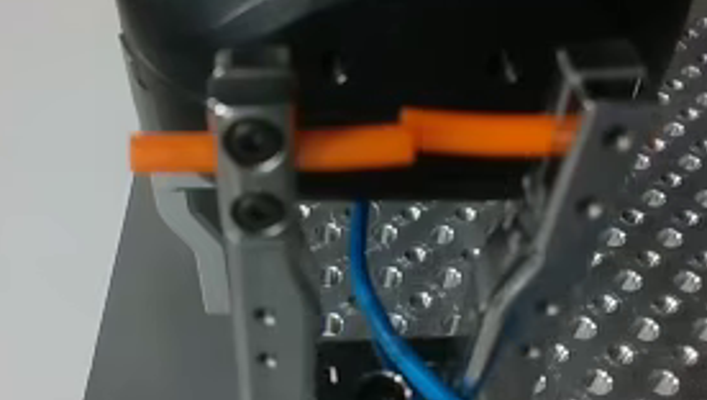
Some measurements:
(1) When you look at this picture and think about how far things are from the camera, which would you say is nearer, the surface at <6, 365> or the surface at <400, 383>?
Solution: the surface at <400, 383>
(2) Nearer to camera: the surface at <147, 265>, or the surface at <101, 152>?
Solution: the surface at <147, 265>
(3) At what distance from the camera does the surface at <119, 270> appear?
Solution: 25.7 cm
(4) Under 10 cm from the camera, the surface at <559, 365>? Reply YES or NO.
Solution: NO
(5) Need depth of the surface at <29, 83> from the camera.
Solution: 36.3 cm
